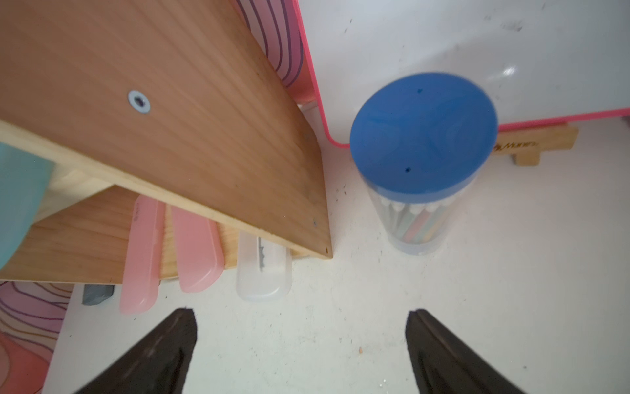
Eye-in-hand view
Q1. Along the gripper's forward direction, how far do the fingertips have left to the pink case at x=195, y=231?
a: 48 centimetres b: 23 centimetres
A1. b

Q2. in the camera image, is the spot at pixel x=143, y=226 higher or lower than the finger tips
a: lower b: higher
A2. b

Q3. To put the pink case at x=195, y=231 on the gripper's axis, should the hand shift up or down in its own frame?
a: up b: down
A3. b

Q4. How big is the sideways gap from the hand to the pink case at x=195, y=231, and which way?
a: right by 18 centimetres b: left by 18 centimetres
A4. b

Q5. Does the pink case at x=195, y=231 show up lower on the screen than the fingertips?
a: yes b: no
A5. b

